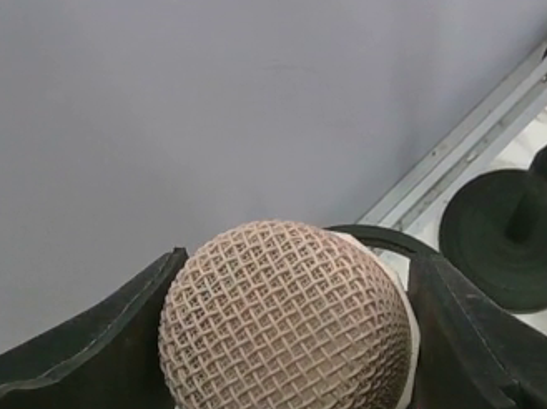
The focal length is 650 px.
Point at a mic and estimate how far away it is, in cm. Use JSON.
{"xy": [288, 338], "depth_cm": 11.0}
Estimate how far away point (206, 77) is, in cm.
25.8
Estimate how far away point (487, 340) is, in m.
0.09
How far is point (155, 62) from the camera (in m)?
0.23
